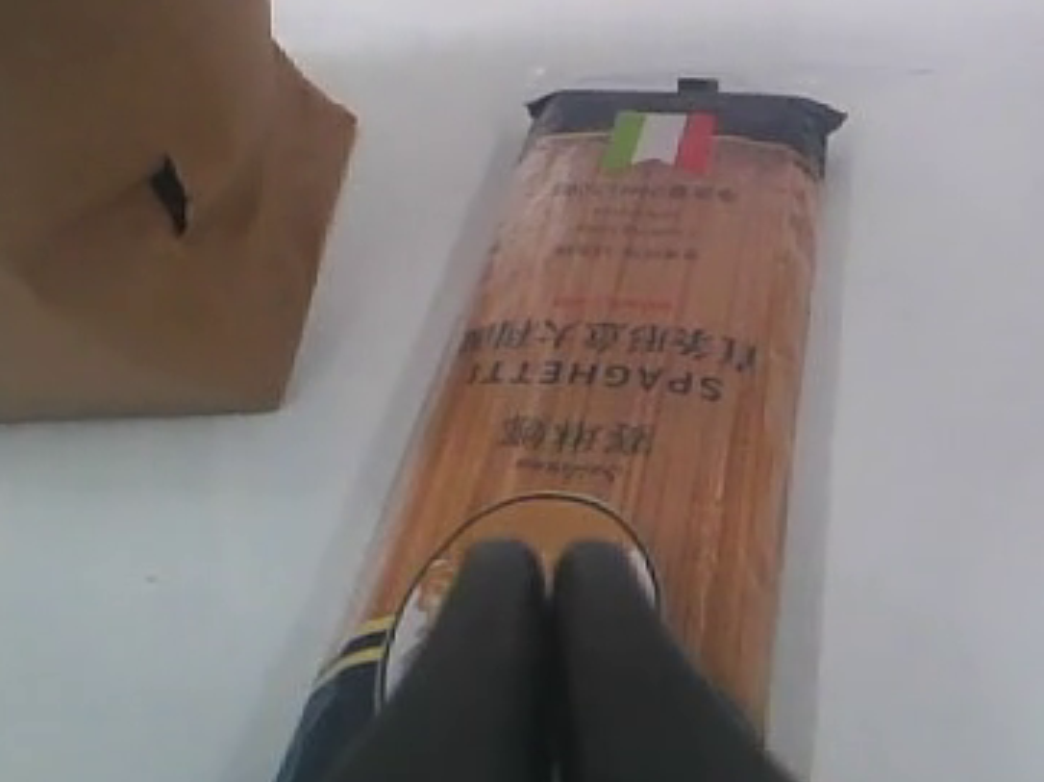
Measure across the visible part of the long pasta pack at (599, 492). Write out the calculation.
True size ~ 8.8 cm
Endpoints: (421, 425), (780, 562)
Size in the image = sqrt((780 - 421)**2 + (562 - 425)**2) = 384 px
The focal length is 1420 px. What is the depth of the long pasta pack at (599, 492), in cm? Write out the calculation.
Depth = focal length * true size / size in the image = 1420 * 8.8 / 384 = 32.5 cm
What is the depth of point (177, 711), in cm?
29.8
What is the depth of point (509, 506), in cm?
30.1
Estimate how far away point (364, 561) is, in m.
0.322
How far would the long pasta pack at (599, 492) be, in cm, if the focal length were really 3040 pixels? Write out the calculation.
Depth = focal length * true size / size in the image = 3040 * 8.8 / 384 = 69.7 cm
